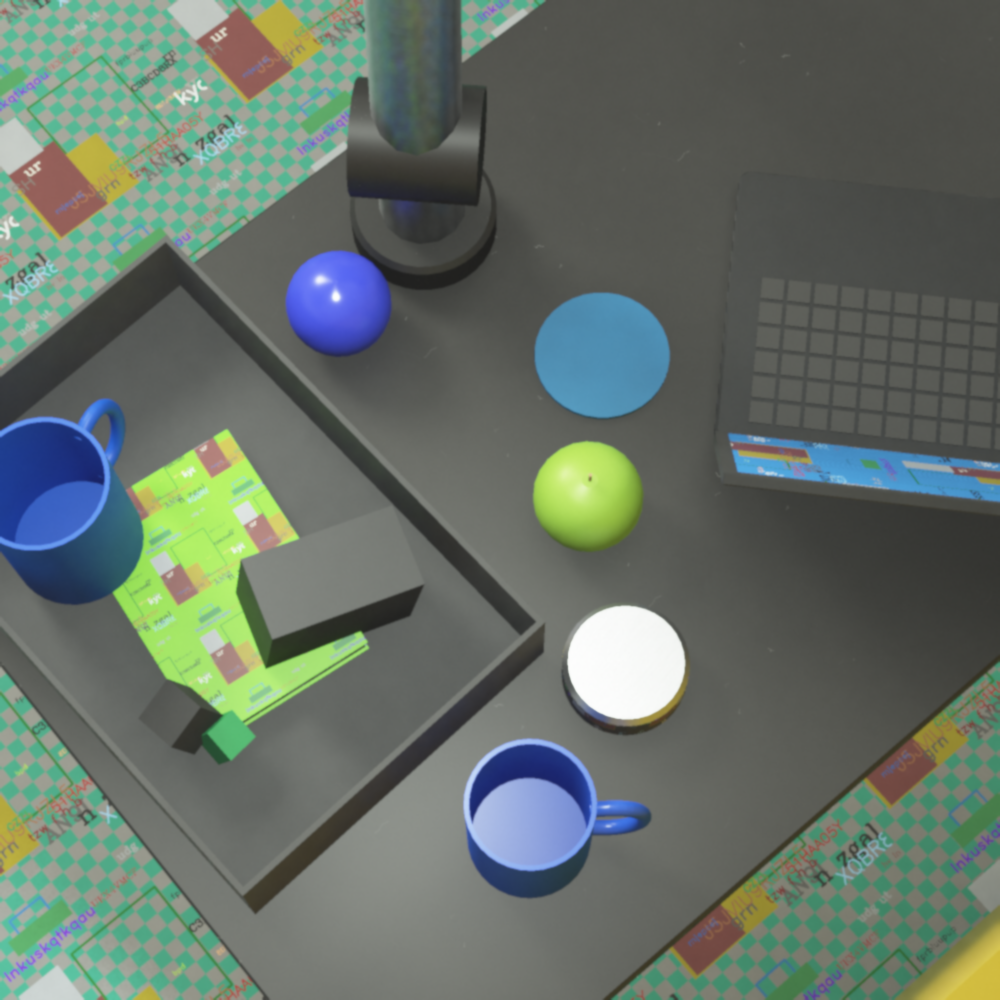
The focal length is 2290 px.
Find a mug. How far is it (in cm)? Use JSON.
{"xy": [537, 817], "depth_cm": 152.0}
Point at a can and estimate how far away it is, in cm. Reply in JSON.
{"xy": [625, 668], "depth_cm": 152.0}
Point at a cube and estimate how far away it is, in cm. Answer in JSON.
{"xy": [226, 738], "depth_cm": 150.2}
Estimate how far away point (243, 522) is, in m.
1.57
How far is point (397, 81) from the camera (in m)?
1.44
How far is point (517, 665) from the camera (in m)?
1.53
